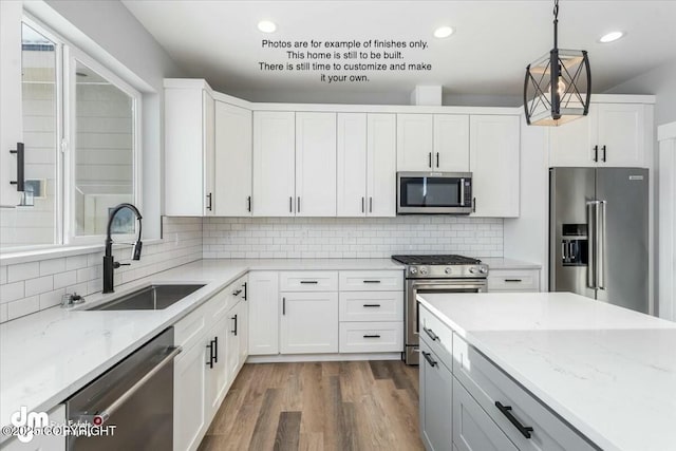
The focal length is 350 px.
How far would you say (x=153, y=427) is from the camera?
136 centimetres

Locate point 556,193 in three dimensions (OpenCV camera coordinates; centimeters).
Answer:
(195, -28, 314)

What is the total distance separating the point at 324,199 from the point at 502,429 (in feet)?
8.69

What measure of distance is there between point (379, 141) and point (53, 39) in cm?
256

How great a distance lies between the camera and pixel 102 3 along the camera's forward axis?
2.04 m

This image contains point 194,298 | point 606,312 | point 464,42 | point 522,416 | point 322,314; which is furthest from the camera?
point 322,314

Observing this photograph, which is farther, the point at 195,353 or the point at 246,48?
the point at 246,48

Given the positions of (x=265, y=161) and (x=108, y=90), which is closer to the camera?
(x=108, y=90)

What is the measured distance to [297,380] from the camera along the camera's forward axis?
2.94 metres

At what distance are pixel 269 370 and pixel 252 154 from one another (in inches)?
80.3

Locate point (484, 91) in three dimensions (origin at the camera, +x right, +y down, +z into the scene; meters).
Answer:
(1.59, -1.46, 3.82)

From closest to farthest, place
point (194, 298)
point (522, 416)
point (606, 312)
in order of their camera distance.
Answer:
1. point (522, 416)
2. point (606, 312)
3. point (194, 298)

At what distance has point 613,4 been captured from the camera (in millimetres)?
2244

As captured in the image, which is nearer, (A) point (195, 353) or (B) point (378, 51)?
(A) point (195, 353)

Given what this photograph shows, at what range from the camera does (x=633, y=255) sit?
3.12 meters

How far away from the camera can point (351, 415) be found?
242 cm

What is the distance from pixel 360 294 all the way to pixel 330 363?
713mm

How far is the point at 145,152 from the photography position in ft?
9.23

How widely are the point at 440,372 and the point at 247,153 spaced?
262 centimetres

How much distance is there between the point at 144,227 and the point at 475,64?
3.16m

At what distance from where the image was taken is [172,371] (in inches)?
60.4

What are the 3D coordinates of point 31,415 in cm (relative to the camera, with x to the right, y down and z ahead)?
(-68, 42, 78)

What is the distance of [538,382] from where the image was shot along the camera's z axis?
0.90m
